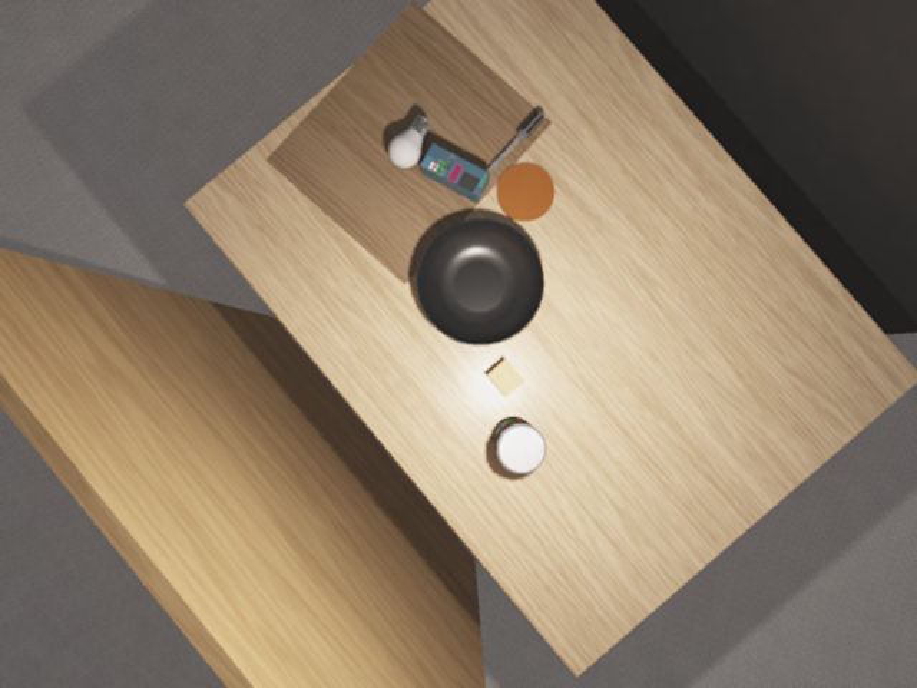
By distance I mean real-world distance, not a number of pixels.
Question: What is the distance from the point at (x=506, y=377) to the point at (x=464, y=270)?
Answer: Approx. 18.2cm.

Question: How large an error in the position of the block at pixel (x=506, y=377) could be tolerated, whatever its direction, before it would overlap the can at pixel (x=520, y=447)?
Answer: Approx. 3.2cm.

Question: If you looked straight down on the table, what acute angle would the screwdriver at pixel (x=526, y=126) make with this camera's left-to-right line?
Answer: Approx. 48°.

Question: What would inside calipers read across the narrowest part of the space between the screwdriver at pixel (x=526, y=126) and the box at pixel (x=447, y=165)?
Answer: Approx. 1.4cm.

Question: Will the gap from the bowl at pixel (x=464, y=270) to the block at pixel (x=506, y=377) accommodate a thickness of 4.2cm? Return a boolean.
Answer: False

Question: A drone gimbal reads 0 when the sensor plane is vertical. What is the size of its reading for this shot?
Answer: Approx. 88°.

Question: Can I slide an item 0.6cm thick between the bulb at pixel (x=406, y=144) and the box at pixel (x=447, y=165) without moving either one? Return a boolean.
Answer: True

